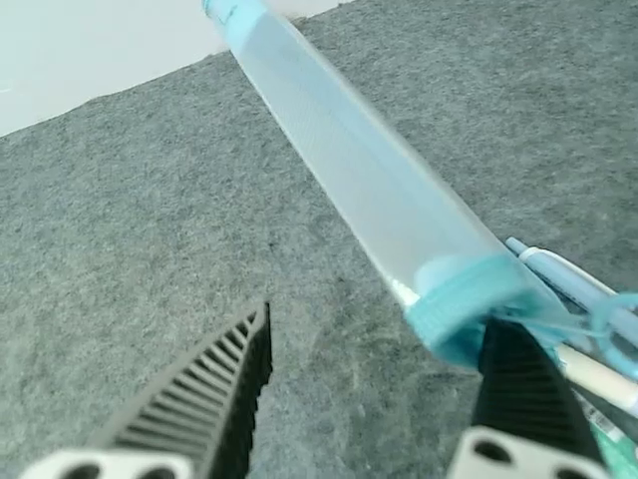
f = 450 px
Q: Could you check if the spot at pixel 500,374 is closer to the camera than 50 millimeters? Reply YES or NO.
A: NO
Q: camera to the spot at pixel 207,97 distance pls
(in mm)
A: approx. 328 millimeters
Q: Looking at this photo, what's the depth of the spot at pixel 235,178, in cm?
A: approx. 27.8 centimeters
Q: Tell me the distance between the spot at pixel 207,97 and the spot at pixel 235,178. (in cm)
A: approx. 8.8 centimeters
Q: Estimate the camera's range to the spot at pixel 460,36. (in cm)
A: approx. 29.0 centimeters
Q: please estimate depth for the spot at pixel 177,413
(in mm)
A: approx. 85 millimeters
